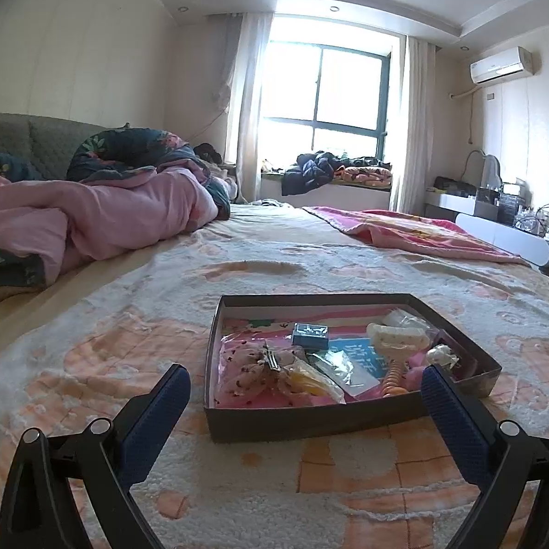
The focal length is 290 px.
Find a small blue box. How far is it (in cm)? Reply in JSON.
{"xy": [310, 337], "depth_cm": 32.1}
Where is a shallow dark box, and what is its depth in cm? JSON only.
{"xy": [228, 426], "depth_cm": 19.1}
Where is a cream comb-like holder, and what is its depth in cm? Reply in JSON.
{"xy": [395, 345], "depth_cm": 31.1}
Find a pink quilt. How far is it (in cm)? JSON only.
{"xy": [382, 228], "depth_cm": 88.8}
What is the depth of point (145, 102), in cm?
187.5
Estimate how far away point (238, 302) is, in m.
0.39
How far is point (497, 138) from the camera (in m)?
2.02
